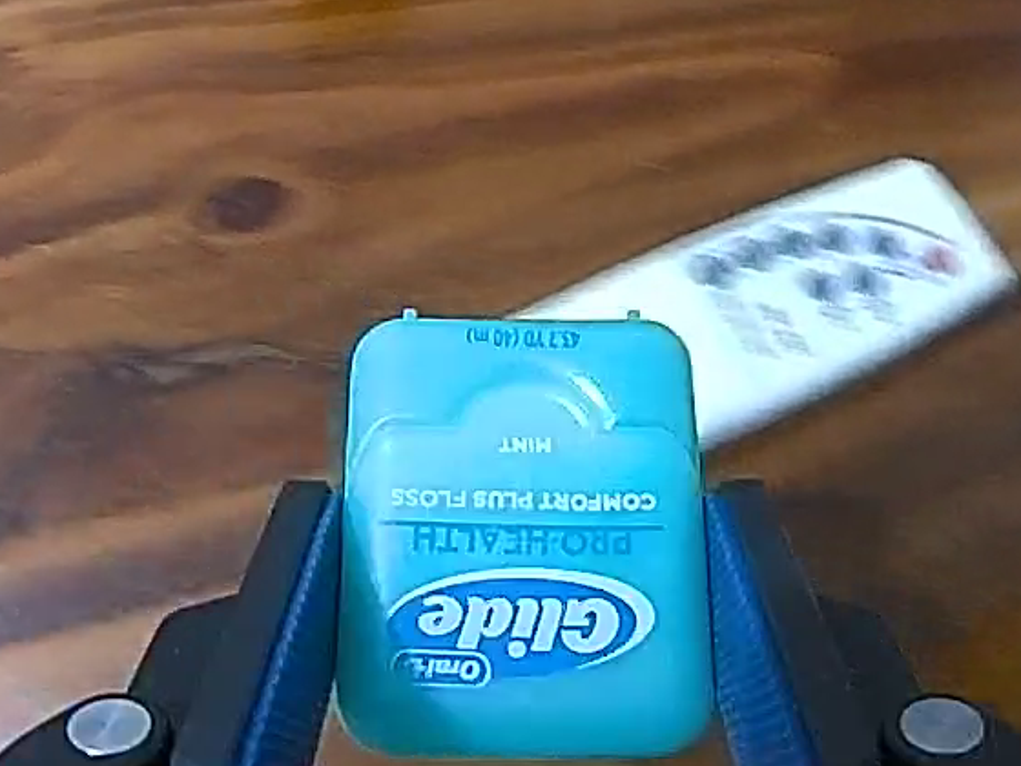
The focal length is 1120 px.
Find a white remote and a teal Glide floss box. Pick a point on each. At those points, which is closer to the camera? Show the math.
White remote: at (799, 296), depth ≈ 21.7 cm
Teal Glide floss box: at (525, 608), depth ≈ 10.8 cm
Compare the depths: 10.8 < 21.7
Answer: teal Glide floss box
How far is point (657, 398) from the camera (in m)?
0.119
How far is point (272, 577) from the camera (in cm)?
9.9
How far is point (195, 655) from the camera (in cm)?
9.1
